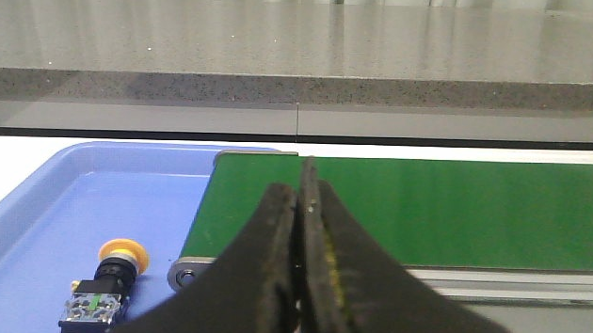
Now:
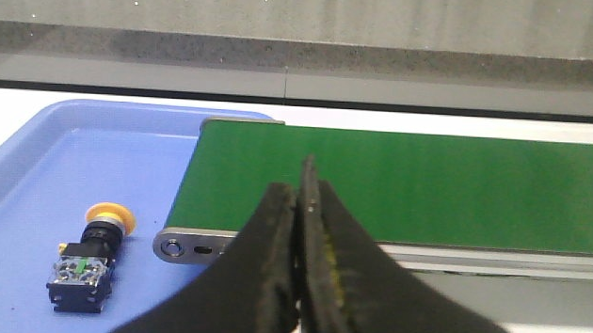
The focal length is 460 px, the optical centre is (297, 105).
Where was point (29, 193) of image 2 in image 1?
[42, 235]
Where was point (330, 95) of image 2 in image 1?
[343, 130]
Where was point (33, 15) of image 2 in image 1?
[49, 62]
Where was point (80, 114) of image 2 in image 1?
[94, 156]
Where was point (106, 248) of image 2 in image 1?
[120, 285]
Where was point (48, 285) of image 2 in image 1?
[60, 323]
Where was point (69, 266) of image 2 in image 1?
[81, 304]
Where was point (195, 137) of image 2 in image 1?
[208, 175]
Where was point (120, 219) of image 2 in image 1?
[133, 256]
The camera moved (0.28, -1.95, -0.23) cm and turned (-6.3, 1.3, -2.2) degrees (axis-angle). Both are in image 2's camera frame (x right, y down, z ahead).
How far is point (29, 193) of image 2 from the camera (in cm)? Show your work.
Match in image 1: (42, 235)
Lens distortion: small
Without the rotation = (42, 235) rotated by (6.3, -1.3, 2.2) degrees = (31, 173)
Disparity in y = 173 − 193 = -20 px
Pixels from centre = 173 − 105 = 68 px
Depth = (focal length × move down − pixels from centre × move ahead) / disparity = (460 × (-1.95) − 68 × (-0.23)) / (-20) = (-897 − (-15.64)) / (-20) = -881.36 / (-20) = 44.1 cm
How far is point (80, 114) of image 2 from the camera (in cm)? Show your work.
Match in image 1: (94, 156)
Lens distortion: small
Without the rotation = (94, 156) rotated by (6.3, -1.3, 2.2) degrees = (82, 97)
Disparity in y = 97 − 114 = -17 px
Pixels from centre = 97 − 105 = -8 px
Depth = (focal length × move down − pixels from centre × move ahead) / disparity = (460 × (-1.95) − (-8) × (-0.23)) / (-17) = (-897 − 1.84) / (-17) = -898.84 / (-17) = 52.9 cm
